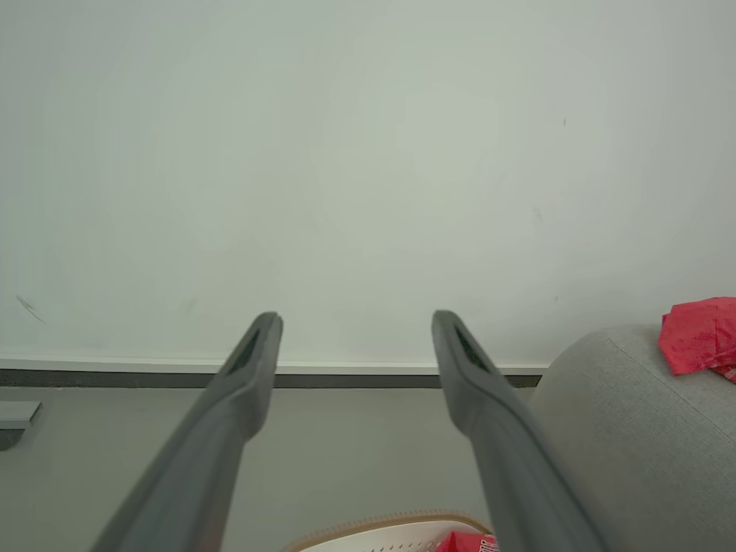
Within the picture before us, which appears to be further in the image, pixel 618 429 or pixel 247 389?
pixel 618 429

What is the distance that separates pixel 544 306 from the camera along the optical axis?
2.764ft

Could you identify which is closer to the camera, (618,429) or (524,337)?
(618,429)

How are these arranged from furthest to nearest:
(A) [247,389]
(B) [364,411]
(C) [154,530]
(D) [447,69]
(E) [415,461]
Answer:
(B) [364,411]
(E) [415,461]
(D) [447,69]
(A) [247,389]
(C) [154,530]

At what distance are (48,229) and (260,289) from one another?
34.0 centimetres

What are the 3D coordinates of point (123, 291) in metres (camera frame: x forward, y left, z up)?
(0.612, 0.422, -0.027)

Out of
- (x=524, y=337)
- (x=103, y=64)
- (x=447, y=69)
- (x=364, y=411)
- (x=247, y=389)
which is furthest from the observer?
(x=524, y=337)

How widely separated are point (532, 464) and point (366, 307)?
2.228ft

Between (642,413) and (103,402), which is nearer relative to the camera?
(642,413)

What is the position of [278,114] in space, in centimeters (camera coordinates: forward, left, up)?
(55.3, 13.3, 23.9)

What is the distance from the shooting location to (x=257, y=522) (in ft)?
1.714

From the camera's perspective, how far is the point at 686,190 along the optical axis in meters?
0.780

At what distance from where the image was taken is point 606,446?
0.508 meters

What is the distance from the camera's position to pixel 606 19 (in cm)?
59.7

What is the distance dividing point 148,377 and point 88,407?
110mm

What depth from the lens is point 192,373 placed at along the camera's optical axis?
0.709 metres

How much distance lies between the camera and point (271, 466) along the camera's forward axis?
2.002 ft

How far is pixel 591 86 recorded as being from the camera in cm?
64.1

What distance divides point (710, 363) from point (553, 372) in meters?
0.210

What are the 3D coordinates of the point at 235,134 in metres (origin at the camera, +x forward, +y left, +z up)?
(0.551, 0.197, 0.211)

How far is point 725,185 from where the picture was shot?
2.608 feet

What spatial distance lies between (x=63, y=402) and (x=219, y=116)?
584 millimetres

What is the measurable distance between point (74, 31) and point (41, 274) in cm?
36.8
